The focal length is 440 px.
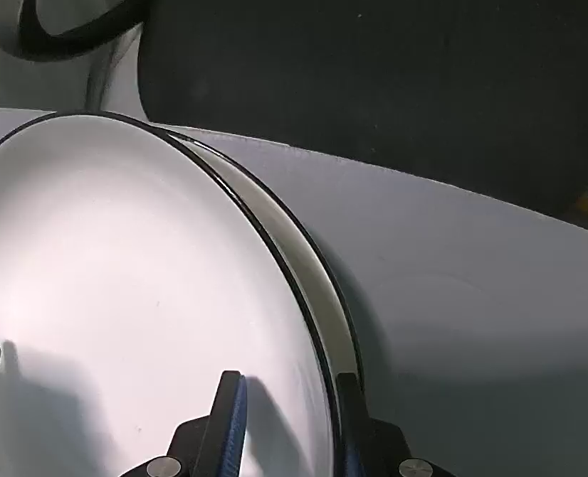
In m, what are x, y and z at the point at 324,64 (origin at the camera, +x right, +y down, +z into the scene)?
(0.028, -0.160, 0.381)

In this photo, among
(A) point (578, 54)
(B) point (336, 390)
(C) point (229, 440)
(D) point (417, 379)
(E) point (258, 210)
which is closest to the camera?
(C) point (229, 440)

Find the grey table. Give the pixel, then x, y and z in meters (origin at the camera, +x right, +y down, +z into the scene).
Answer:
(517, 330), at (0.082, 0.032, 0.143)

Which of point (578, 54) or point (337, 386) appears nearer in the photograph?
point (337, 386)

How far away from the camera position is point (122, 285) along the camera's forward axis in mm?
138

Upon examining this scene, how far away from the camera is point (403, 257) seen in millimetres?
151

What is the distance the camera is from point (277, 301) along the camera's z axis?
0.374 feet

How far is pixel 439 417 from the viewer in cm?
14.8

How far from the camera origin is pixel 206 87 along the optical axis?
0.395 meters

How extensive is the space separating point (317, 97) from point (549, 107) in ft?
0.707

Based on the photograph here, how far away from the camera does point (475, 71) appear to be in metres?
0.356

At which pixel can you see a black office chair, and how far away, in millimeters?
(374,38), 373 millimeters

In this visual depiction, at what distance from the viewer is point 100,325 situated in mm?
142

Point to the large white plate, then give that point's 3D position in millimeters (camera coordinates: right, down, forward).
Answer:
[132, 344], at (-55, 35, 139)

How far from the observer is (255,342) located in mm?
121

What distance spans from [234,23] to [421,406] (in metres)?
0.379

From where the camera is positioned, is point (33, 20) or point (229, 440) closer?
point (229, 440)

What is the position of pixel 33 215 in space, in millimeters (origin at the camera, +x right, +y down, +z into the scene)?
(-94, -10, 139)

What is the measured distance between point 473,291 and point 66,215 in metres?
0.145
